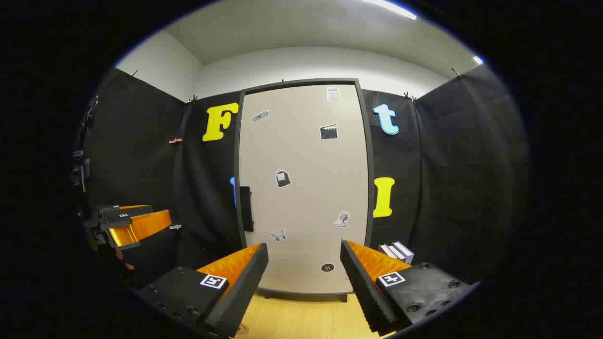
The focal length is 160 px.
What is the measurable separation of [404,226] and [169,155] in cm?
173.2

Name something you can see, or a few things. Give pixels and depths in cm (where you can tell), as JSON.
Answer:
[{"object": "wooden tabletop", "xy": [305, 317]}, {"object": "handle", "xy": [246, 209], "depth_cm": 36.3}, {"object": "door", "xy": [305, 189], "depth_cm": 36.1}]

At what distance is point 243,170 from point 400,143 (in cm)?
101.7

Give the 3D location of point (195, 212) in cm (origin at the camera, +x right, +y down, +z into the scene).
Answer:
(-76.5, 34.3, 88.3)

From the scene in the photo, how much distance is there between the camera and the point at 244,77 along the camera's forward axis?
3.633 feet

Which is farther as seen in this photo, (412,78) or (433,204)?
(412,78)

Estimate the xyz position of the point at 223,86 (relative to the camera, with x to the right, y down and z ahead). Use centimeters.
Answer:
(-70.0, -84.9, 107.4)

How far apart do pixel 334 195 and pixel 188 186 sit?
1.043 m

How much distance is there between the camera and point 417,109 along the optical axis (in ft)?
2.955

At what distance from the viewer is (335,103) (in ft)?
1.210

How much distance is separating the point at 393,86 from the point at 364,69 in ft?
1.062

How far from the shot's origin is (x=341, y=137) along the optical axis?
360 millimetres

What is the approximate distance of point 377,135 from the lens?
93.3 cm

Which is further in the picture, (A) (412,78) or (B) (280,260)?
(A) (412,78)

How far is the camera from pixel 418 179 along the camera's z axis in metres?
0.879

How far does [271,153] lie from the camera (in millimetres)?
372

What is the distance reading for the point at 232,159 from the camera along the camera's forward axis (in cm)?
93.2

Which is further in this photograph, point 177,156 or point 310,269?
point 177,156
